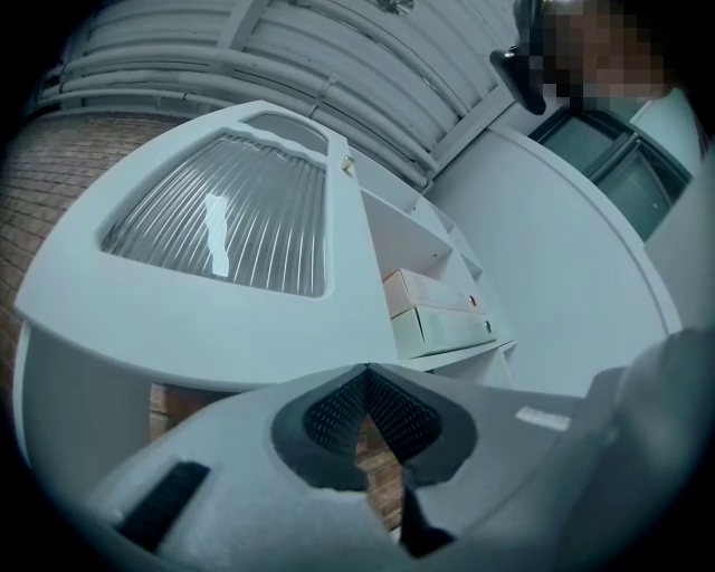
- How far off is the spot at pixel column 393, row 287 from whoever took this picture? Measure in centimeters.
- ~23.9 centimeters
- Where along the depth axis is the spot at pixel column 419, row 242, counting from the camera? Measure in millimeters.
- ~465 millimeters
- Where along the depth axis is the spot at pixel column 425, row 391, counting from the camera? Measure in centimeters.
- ~6.9 centimeters
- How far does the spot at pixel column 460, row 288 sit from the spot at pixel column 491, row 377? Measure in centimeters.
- ~26.6 centimeters
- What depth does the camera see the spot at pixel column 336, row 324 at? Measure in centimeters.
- ~12.4 centimeters
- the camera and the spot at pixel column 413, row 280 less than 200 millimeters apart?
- no
